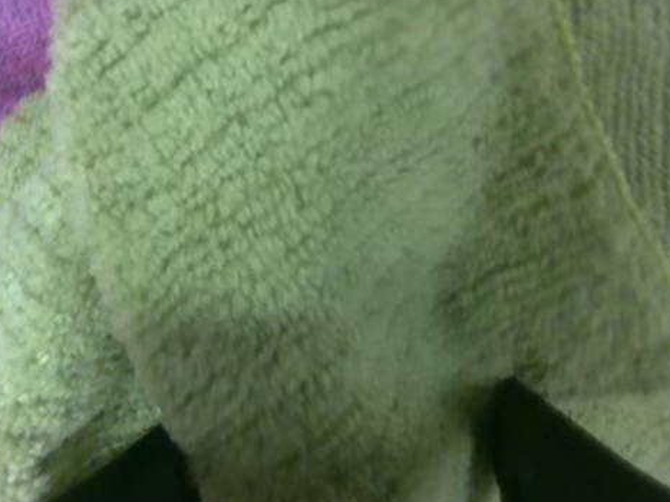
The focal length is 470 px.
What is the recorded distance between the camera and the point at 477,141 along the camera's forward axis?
0.230 feet

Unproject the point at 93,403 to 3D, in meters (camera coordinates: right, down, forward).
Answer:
(-0.037, 0.023, 0.072)

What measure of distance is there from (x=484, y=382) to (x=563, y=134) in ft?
0.139

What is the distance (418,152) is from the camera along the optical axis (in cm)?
6.8

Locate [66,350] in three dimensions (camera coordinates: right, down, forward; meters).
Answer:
(-0.038, 0.014, 0.068)

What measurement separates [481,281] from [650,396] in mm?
38

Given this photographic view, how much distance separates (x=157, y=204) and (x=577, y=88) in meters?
0.064

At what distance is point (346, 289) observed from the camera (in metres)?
0.066

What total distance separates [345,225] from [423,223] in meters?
0.013

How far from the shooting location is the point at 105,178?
0.201ft

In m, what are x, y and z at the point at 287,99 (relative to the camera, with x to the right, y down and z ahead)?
(-0.006, -0.020, 0.062)

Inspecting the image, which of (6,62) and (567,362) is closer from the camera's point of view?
(567,362)

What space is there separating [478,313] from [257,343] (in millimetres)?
36

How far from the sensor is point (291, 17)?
0.201ft

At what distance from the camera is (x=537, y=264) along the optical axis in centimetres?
7.3

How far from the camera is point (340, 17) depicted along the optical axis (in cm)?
6.2

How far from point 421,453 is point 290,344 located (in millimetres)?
29

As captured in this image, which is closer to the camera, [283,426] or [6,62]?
[283,426]

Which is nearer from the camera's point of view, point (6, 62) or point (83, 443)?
point (83, 443)

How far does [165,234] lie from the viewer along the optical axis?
62 mm

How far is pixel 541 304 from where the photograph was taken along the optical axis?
74mm
